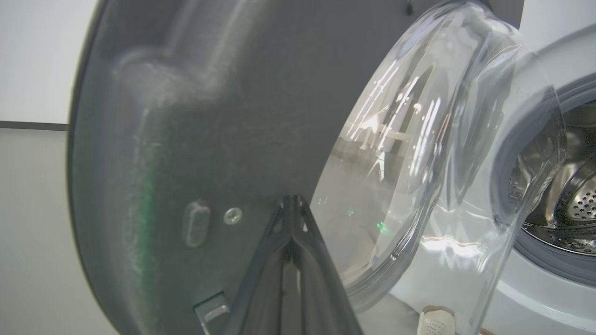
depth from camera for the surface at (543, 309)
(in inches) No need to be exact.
14 inches
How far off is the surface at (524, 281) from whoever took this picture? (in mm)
376 millimeters
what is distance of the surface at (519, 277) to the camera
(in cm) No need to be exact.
38 centimeters
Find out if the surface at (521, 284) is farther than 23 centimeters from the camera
Yes
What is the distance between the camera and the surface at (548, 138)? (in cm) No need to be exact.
31 centimeters
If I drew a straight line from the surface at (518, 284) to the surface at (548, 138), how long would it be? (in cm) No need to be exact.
26 centimeters
